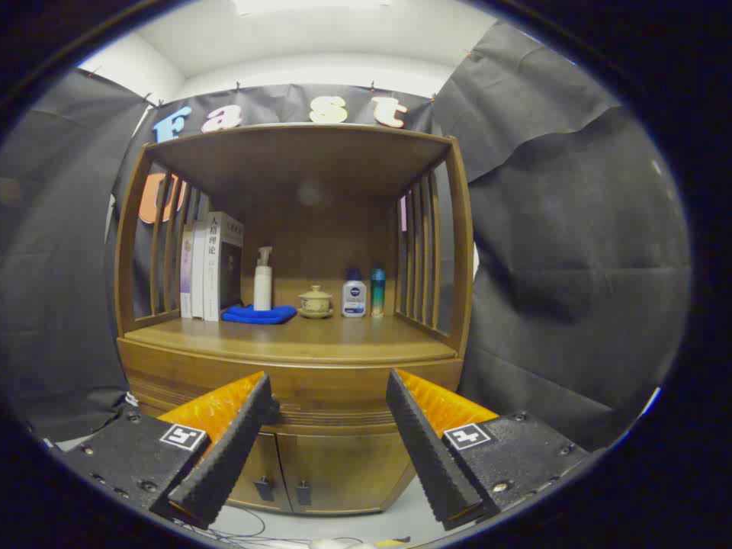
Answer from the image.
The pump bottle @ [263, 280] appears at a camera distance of 0.566 m.
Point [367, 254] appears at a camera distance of 0.688 m.
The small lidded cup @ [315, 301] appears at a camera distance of 0.566 m.
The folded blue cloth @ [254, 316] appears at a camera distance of 0.476 m.
